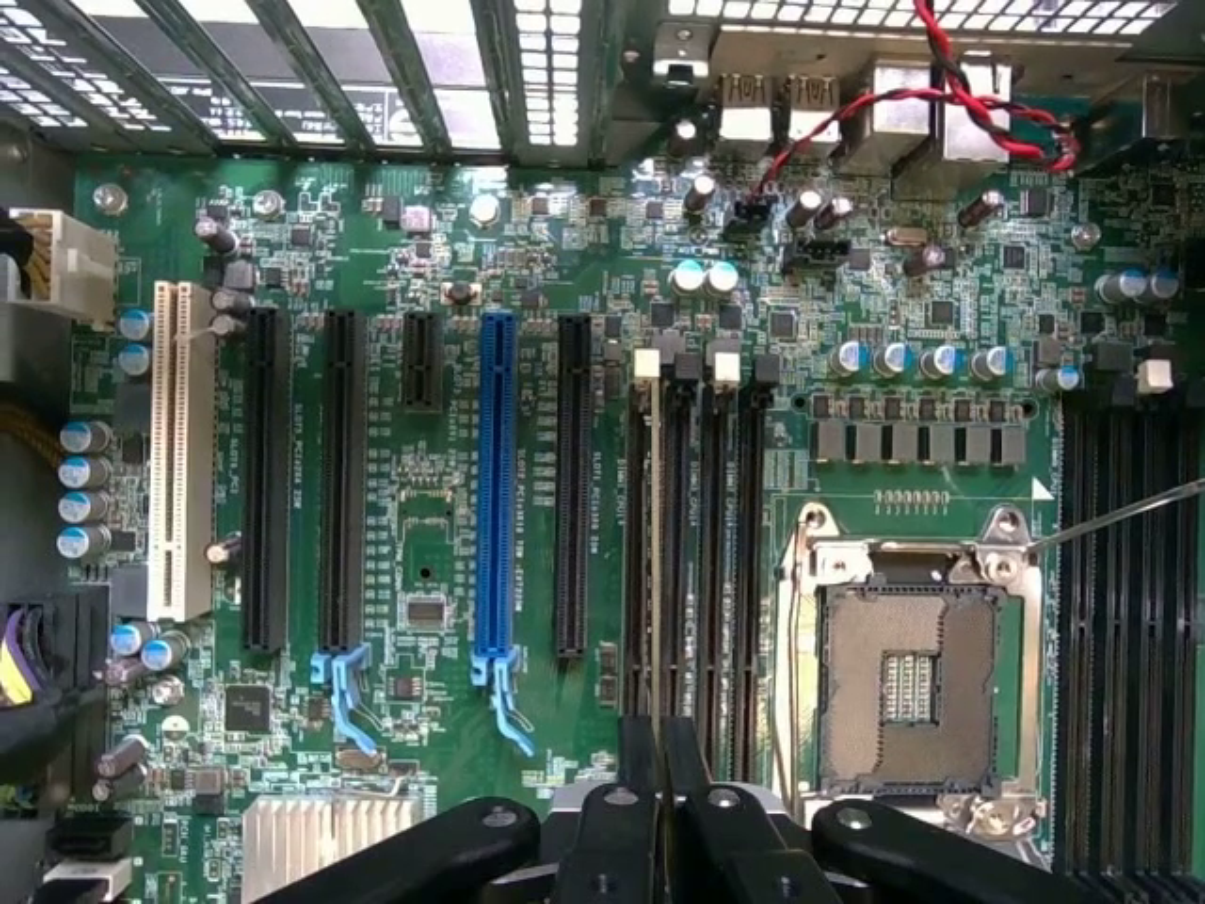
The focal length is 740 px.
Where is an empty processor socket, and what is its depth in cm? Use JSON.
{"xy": [917, 688], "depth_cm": 21.0}
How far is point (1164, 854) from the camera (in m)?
0.212
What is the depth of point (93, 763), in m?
0.195
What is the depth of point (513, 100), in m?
0.170
